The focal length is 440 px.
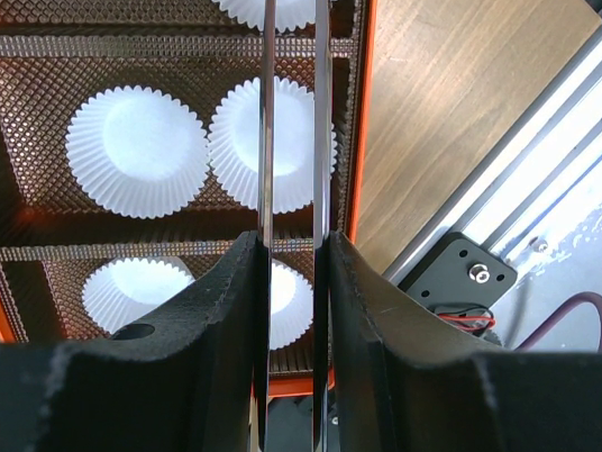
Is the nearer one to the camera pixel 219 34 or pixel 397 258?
pixel 219 34

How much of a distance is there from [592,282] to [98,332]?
37.7cm

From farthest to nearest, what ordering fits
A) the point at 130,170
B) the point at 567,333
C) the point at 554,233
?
the point at 567,333
the point at 554,233
the point at 130,170

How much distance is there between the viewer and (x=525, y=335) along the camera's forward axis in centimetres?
36.7

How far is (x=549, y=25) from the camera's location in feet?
0.872

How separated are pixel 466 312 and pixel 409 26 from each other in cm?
21.1

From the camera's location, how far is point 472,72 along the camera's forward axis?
0.892 ft

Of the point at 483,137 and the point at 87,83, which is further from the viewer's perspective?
the point at 483,137

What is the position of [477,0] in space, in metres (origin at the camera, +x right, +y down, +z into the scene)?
(0.101, -0.129, 0.256)

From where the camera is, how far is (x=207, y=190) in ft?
0.840

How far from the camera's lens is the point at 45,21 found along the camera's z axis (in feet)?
0.696

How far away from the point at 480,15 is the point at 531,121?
0.254ft

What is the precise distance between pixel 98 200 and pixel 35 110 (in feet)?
0.188

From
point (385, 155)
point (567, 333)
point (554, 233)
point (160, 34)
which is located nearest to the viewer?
point (160, 34)

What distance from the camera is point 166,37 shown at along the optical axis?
203 millimetres

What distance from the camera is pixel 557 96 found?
0.283 meters

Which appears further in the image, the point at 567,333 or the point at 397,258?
the point at 567,333

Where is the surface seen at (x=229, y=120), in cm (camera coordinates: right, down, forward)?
(-3.8, -5.5, 23.2)

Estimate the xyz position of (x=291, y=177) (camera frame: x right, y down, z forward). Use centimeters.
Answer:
(-0.5, -2.7, 24.6)

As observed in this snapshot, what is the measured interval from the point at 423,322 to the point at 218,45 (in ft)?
0.574

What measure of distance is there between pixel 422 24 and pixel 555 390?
264 millimetres

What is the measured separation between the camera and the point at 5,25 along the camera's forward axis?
0.210m

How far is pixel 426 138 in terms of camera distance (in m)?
0.287
